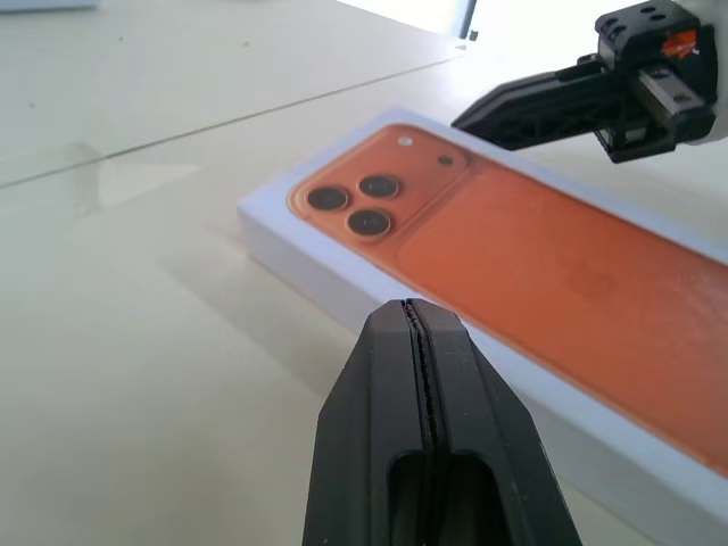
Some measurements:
> Straight-line distance, the point at (x=679, y=140) to the box @ (x=308, y=256)? [centimeters]
14.3 centimetres.
> Straight-line distance, the point at (x=672, y=19) to the point at (x=388, y=412)? [centimeters]
20.0 centimetres.
> Straight-line distance, the point at (x=495, y=383) to the point at (x=74, y=181)? [centimeters]
23.6 centimetres.
> Straight-line distance, the point at (x=496, y=299) to the point at (x=592, y=250)? [centimeters]
4.2 centimetres.
> Let me know the depth of the box @ (x=308, y=256). [centimeters]
14.6 centimetres.
> Compute the depth of the point at (x=388, y=412) in camera coordinates. [centimeters]
6.2 centimetres.
